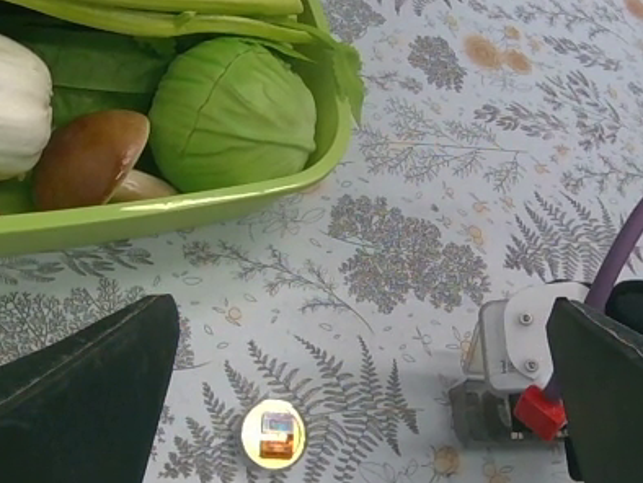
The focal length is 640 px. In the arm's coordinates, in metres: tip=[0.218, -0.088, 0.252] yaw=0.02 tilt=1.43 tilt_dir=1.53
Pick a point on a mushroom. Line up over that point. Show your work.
Mushroom: pixel (90, 157)
Where the gripper would land: (168, 479)
Gap right in the picture ≈ -0.074 m
Gap up in the picture ≈ 0.137 m
Picture right, in the arm's axes = (cos(yaw), sin(yaw)) = (cos(0.02), sin(0.02)) = (1.000, 0.020)
Picture up, in the arm's axes = (-sin(yaw), cos(yaw)) = (-0.020, 1.000)
Move = gap right * picture right + gap up * picture up = -0.074 * (1.000, 0.020) + 0.137 * (-0.020, 1.000) = (-0.077, 0.136) m
Goal = tip + move = (0.218, -0.088) + (-0.077, 0.136) = (0.141, 0.048) m
Length of the move = sqrt((-0.077)^2 + 0.136^2) = 0.156 m
Lined up before the move (within 0.02 m)? 0.156 >= 0.02, so no
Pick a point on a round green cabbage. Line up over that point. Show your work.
Round green cabbage: pixel (230, 113)
Where the gripper would land: (168, 479)
Gap right in the picture ≈ -0.014 m (as if seen from straight overhead; perspective puts the point's pixel right of the landing spot)
Gap up in the picture ≈ 0.167 m
Picture right, in the arm's axes = (cos(yaw), sin(yaw)) = (cos(0.02), sin(0.02)) = (1.000, 0.020)
Picture up, in the arm's axes = (-sin(yaw), cos(yaw)) = (-0.020, 1.000)
Move = gap right * picture right + gap up * picture up = -0.014 * (1.000, 0.020) + 0.167 * (-0.020, 1.000) = (-0.017, 0.167) m
Goal = tip + move = (0.218, -0.088) + (-0.017, 0.167) = (0.201, 0.079) m
Length of the move = sqrt((-0.017)^2 + 0.167^2) = 0.168 m
Lined up before the move (within 0.02 m)? 0.168 >= 0.02, so no
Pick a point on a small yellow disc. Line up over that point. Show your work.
Small yellow disc: pixel (274, 428)
Where the gripper would land: (168, 479)
Gap right in the picture ≈ 0.051 m
Gap up in the picture ≈ 0.029 m
Picture right, in the arm's axes = (cos(yaw), sin(yaw)) = (cos(0.02), sin(0.02)) = (1.000, 0.020)
Picture up, in the arm's axes = (-sin(yaw), cos(yaw)) = (-0.020, 1.000)
Move = gap right * picture right + gap up * picture up = 0.051 * (1.000, 0.020) + 0.029 * (-0.020, 1.000) = (0.050, 0.030) m
Goal = tip + move = (0.218, -0.088) + (0.050, 0.030) = (0.268, -0.058) m
Length of the move = sqrt(0.050^2 + 0.030^2) = 0.058 m
Lined up before the move (within 0.02 m)? 0.058 >= 0.02, so no
